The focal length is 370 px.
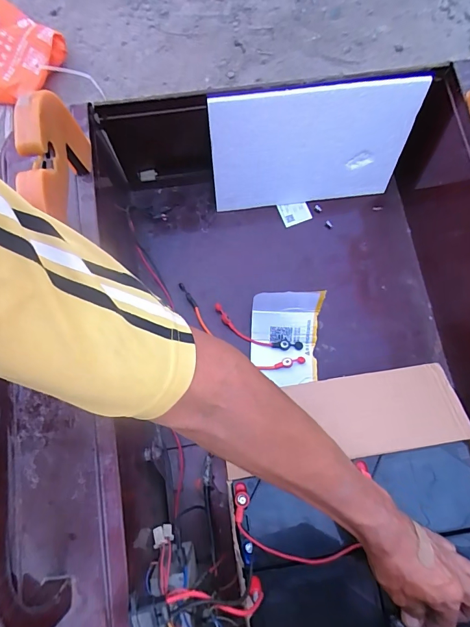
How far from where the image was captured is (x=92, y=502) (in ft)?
1.17

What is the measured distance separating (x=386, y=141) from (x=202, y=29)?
913 mm

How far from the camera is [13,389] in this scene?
1.248 ft

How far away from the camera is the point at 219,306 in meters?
0.58

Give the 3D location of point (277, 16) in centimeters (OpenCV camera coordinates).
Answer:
(13.6, -94.9, 117.8)

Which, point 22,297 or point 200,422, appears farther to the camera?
point 200,422

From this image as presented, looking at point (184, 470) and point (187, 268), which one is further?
point (187, 268)

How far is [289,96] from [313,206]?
0.20 meters

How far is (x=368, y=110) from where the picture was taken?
1.678ft

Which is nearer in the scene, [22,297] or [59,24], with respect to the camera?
[22,297]

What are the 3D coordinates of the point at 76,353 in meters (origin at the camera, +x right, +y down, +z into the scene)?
(-0.086, 0.022, 0.200)

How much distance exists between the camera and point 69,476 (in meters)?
0.36

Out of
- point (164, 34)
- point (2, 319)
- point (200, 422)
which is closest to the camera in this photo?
point (2, 319)

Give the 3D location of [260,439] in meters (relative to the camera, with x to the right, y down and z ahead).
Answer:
(0.020, 0.098, 0.289)

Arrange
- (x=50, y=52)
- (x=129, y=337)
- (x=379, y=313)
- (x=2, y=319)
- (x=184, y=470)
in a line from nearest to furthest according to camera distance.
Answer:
(x=2, y=319) < (x=129, y=337) < (x=184, y=470) < (x=379, y=313) < (x=50, y=52)

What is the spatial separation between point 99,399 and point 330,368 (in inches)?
16.70

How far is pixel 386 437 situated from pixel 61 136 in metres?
0.49

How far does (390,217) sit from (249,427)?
1.679 ft

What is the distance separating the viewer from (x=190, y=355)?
257 mm

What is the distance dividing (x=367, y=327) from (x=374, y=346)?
0.03 meters

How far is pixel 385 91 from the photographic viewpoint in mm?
495

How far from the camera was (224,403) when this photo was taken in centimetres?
27.5

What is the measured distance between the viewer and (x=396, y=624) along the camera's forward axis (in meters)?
0.41
